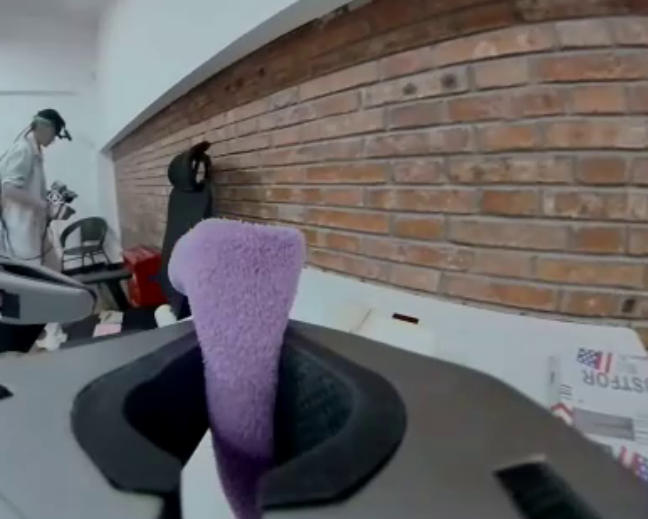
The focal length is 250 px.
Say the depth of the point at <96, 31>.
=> 1.334 m
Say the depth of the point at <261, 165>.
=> 0.777 m
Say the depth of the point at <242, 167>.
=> 0.827 m
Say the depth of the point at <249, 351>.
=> 0.078 m
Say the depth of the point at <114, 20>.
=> 0.987 m
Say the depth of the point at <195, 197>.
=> 0.714 m
